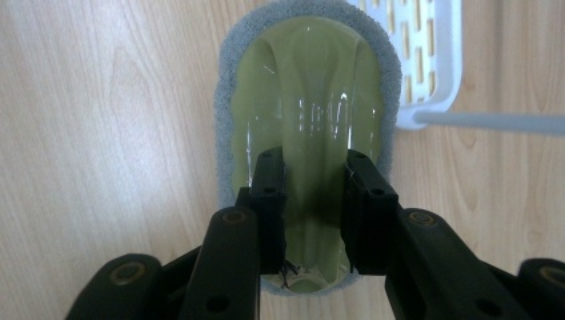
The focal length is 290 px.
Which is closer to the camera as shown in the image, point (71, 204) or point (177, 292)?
point (177, 292)

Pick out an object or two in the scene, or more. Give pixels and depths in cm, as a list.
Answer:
- white rack [432,60]: 18.4 cm

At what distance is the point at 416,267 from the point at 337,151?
4.3cm

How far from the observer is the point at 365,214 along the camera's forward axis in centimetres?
7.7

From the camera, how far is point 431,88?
0.616 feet

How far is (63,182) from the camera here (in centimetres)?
16.5

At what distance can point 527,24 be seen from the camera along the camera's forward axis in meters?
0.204

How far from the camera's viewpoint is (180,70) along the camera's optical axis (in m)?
0.167

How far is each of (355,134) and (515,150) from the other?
19.3 centimetres

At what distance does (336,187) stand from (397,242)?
2.8 centimetres

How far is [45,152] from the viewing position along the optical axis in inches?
6.31

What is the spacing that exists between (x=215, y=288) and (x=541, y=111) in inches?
10.94

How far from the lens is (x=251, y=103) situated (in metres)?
0.098

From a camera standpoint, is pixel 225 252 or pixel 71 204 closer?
pixel 225 252

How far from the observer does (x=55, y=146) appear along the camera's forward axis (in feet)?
0.527

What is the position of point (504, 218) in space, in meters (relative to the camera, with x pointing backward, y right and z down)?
(-0.235, 0.182, 0.048)

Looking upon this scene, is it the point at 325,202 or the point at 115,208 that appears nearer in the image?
the point at 325,202

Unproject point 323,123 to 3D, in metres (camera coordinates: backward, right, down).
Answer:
(-0.091, 0.013, -0.011)
